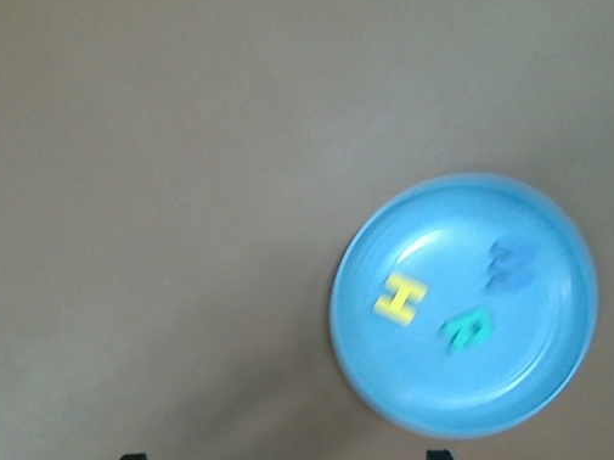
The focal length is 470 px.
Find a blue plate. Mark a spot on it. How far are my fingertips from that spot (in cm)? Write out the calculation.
Where the fingertips would meet: at (288, 458), depth: about 16.4 cm
Blue plate: at (465, 297), depth: about 37.4 cm
Ahead = object depth - fingertip depth = 37.4 - 16.4 = 21.0 cm
Right of the fingertips: about 12.6 cm
Down from the fingertips: about -5.1 cm
Total distance = sqrt(ahead^2 + right^2 + down^2) = sqrt(21.0^2 + 12.6^2 + (-5.1)^2) = 25.0 cm
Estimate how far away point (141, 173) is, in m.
0.38
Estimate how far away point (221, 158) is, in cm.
37.2
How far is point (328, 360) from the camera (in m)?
0.39
